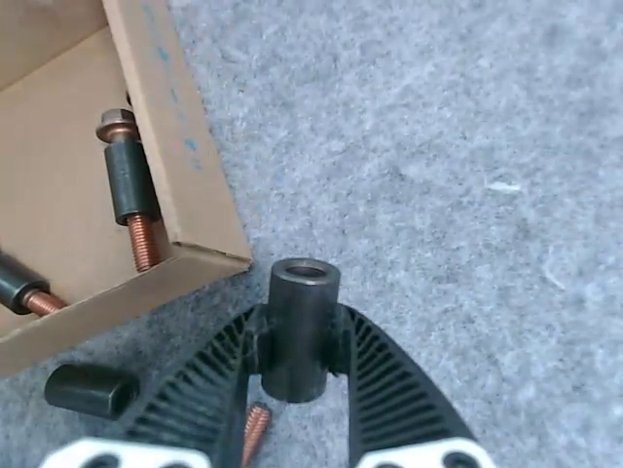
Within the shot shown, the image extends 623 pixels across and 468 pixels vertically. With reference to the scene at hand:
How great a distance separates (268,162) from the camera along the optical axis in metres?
0.190

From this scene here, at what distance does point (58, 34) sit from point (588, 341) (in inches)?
10.59

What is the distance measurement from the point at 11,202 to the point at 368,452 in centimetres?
22.9

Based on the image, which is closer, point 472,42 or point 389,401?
point 389,401

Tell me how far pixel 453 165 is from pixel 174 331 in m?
0.134

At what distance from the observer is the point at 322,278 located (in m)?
0.112

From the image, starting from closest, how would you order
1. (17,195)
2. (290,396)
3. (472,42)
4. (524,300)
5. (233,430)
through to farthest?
(233,430)
(290,396)
(524,300)
(472,42)
(17,195)

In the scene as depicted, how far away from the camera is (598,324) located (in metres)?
0.147

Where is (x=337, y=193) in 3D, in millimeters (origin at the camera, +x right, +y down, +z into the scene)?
(6, -17, 179)

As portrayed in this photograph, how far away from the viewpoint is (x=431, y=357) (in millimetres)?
160

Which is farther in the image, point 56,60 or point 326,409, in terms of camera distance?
point 56,60

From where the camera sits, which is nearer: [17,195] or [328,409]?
[328,409]

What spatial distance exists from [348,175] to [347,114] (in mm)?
26

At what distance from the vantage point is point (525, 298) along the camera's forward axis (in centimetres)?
15.4

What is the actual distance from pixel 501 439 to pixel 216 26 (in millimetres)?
210

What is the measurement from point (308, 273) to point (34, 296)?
0.488ft

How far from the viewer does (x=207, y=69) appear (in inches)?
8.12

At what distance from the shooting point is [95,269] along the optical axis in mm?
203

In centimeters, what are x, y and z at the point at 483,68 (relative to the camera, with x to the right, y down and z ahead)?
(6.2, -6.4, 17.2)

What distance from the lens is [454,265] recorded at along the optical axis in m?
0.162

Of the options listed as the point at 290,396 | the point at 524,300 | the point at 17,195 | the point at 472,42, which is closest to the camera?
the point at 290,396

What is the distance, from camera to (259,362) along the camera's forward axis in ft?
0.366

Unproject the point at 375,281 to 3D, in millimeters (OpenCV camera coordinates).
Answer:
(20, 18, 169)
